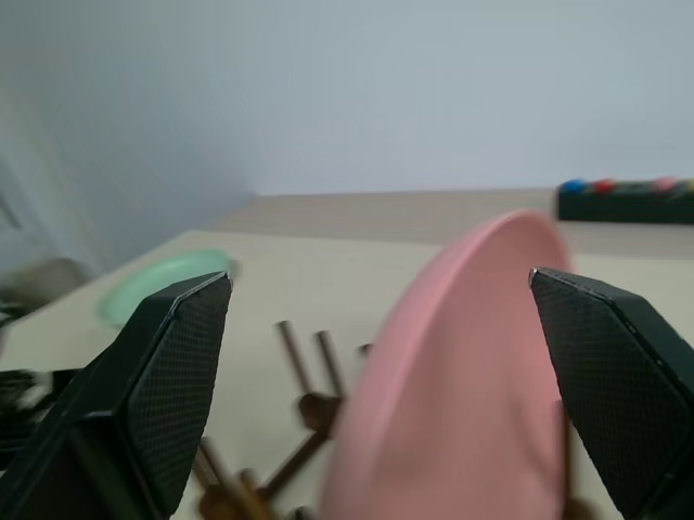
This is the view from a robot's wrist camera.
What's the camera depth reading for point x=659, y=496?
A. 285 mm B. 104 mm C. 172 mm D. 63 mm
D.
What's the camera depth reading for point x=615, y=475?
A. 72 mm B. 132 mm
A.
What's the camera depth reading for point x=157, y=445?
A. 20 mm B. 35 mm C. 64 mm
C.
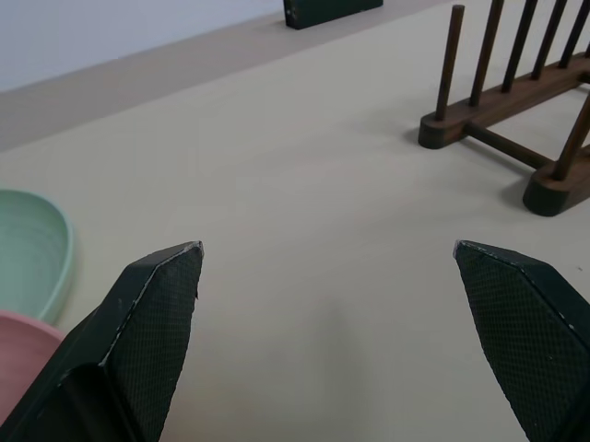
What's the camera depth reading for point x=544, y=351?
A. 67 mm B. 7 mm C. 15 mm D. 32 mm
A.
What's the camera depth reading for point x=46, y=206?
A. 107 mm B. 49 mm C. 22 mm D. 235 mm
D.
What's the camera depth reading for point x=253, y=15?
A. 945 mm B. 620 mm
B.
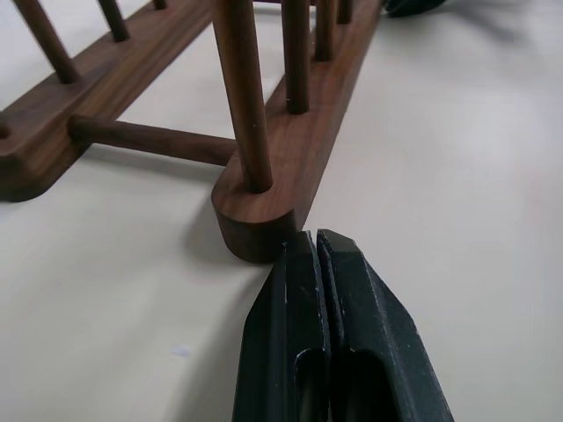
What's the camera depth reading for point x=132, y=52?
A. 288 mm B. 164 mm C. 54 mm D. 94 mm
B.
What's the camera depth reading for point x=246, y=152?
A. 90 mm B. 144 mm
A.
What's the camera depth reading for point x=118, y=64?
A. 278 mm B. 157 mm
B.
